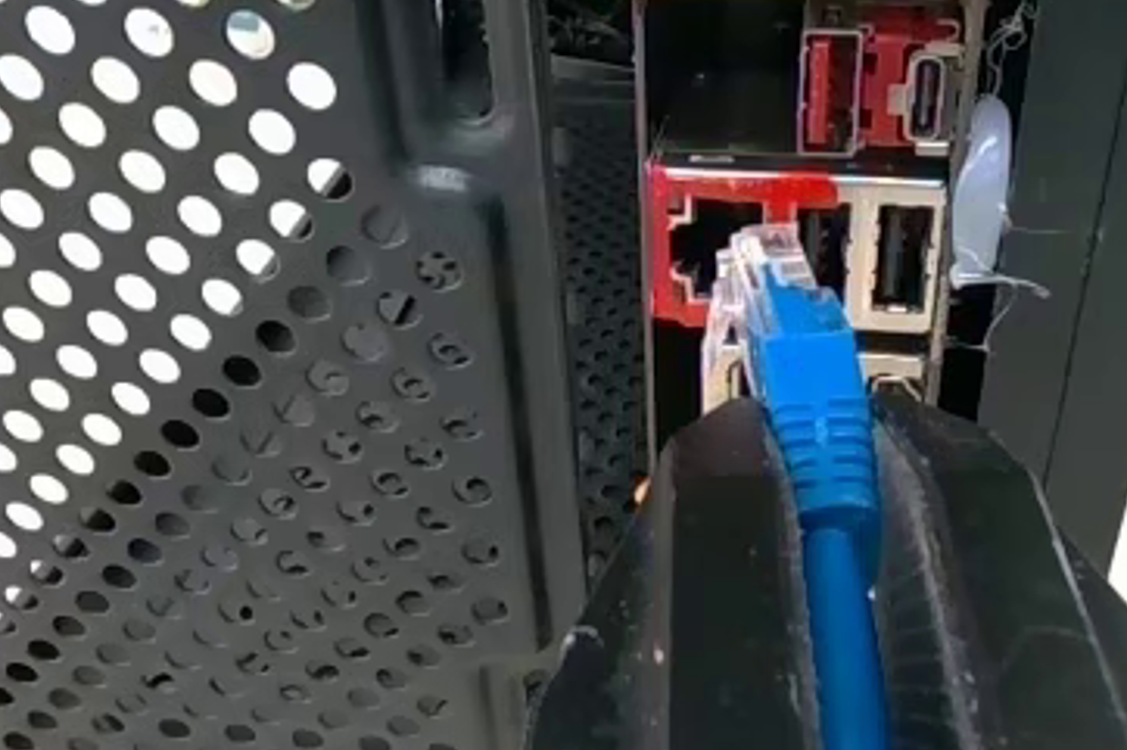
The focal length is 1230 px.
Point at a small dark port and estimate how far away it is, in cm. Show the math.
Location: (714, 219)
Endpoints: (679, 280), (731, 203)
Size in pixels = √((731 - 679)² + (280 - 203)²) = 93 px
True size ≈ 1.1 cm
Depth = focal length × true size / size in pixels = 1230 × 1.1 / 93 = 14.5 cm
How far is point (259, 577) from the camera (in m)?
0.170
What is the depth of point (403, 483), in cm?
16.0
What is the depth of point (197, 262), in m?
0.140
